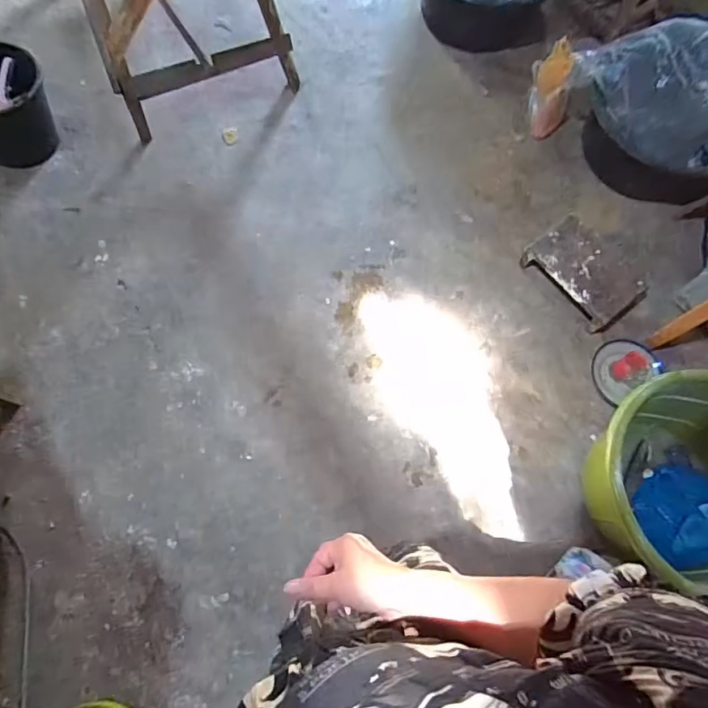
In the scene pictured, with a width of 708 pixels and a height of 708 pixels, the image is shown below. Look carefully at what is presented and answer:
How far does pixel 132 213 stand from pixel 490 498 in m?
1.39

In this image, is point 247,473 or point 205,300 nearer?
point 247,473

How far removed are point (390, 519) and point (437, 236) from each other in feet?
2.88

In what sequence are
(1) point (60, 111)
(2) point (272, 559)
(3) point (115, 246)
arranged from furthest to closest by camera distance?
(1) point (60, 111), (3) point (115, 246), (2) point (272, 559)

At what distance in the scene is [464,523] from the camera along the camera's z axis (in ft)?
4.04

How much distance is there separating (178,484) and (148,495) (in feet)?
0.26

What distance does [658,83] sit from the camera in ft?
4.95

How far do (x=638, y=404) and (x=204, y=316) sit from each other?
1.17 m

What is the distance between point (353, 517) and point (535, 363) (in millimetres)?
682

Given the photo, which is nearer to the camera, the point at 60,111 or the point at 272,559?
the point at 272,559

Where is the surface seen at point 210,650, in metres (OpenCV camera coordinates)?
(-0.342, 0.704, 1.131)

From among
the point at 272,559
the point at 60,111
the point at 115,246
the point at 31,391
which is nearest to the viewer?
the point at 272,559

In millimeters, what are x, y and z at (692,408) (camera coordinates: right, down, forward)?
(826, 133, 1160)

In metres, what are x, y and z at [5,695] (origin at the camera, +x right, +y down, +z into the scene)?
(-0.806, 0.789, 1.098)

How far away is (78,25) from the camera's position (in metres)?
1.69

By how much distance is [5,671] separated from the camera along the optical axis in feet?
3.64

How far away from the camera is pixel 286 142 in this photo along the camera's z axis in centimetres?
159.8

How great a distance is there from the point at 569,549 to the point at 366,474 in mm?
531

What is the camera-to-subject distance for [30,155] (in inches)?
61.31

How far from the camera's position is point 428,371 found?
1.38 metres

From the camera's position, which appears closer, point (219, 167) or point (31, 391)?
point (31, 391)

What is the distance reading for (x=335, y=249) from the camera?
1.48m

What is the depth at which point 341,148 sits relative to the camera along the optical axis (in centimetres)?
158.2
